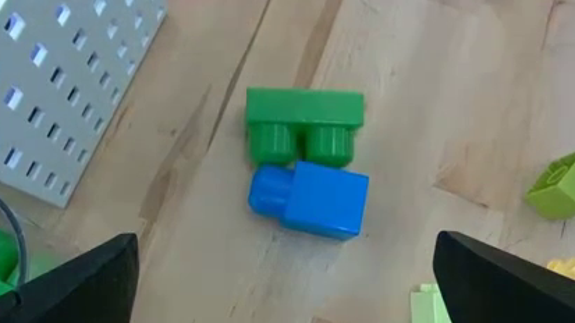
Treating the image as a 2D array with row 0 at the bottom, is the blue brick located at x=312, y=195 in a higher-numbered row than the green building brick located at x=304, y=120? no
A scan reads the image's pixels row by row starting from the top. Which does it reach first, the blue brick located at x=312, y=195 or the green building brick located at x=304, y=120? the green building brick
